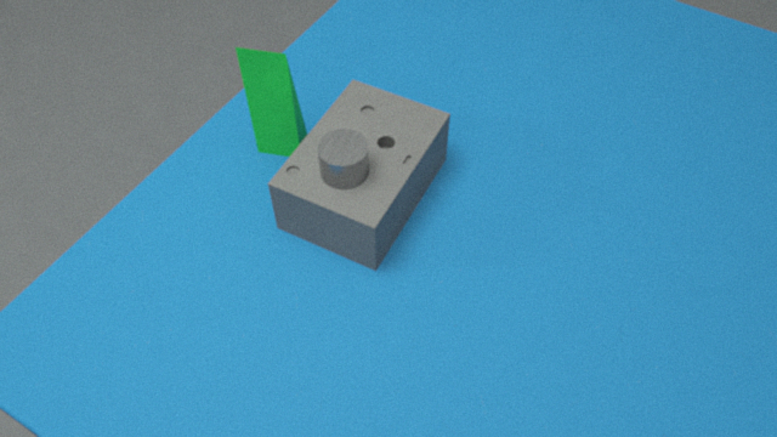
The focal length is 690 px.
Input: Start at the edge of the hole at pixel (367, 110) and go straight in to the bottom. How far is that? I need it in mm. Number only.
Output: 4
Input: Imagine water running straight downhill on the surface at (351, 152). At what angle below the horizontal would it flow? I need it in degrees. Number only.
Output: 0
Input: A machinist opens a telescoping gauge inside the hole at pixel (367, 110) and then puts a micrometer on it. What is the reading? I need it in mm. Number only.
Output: 15
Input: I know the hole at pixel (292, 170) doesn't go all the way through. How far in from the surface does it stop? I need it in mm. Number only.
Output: 3
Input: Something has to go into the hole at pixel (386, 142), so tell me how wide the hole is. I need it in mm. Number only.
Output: 18
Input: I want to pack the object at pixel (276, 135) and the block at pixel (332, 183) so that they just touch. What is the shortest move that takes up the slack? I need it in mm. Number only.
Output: 29
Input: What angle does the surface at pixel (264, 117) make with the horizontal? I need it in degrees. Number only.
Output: 90
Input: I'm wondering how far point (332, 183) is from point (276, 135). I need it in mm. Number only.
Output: 135
